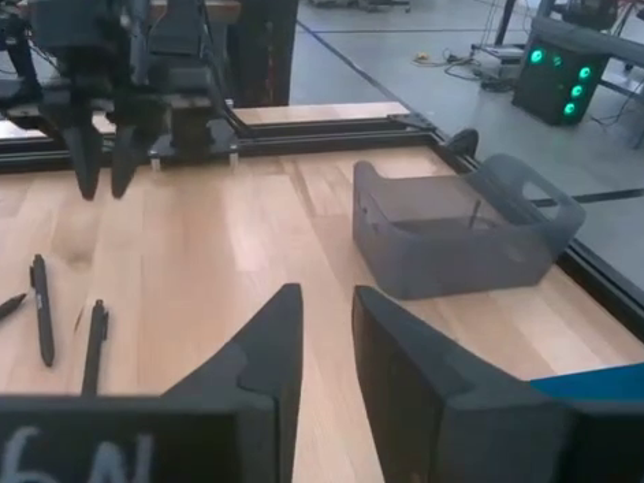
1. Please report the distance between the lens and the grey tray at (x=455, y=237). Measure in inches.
15.2
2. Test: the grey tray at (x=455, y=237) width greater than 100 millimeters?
yes
